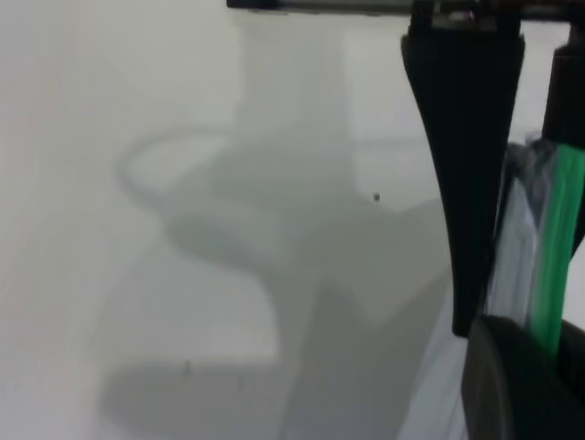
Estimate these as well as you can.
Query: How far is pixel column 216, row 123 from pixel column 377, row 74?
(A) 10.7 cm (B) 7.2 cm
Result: A
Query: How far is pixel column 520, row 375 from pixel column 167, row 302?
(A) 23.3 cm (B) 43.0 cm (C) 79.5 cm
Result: A
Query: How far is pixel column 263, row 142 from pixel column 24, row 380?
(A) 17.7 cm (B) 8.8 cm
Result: A
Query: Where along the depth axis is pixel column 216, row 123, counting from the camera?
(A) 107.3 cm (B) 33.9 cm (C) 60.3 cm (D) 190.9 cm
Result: B
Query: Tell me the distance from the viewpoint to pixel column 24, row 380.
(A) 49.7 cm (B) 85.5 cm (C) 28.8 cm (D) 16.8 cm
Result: C
